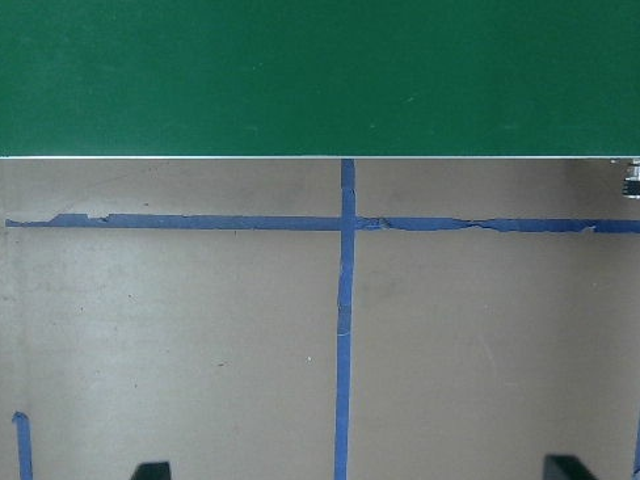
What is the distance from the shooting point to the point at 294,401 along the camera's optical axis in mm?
467

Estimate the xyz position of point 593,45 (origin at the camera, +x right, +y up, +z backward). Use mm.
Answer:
(162, 115, -366)

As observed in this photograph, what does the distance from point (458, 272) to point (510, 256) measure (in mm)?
40

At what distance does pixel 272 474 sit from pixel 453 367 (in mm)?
164

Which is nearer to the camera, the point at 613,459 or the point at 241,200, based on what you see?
the point at 241,200

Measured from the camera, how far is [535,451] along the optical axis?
1.568ft

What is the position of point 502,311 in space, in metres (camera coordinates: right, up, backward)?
(0.138, -0.054, -0.461)

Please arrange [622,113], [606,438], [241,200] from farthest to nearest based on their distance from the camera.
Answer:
[606,438], [241,200], [622,113]

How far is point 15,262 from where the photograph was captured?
0.45 meters

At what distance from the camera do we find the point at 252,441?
0.47 meters

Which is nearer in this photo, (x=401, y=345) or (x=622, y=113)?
(x=622, y=113)

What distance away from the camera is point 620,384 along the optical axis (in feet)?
1.55

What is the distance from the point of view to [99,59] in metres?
0.36

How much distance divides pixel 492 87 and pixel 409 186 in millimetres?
103

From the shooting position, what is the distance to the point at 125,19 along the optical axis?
35.6 cm

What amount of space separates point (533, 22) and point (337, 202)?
0.17 metres

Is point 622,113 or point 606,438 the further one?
point 606,438

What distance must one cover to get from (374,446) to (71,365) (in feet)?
0.79

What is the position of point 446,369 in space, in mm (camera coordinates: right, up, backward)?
(97, -99, -467)

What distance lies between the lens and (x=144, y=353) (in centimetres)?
45.9

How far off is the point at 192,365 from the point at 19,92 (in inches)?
8.83

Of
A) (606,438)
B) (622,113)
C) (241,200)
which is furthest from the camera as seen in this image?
(606,438)

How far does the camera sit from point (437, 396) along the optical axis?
0.47 metres
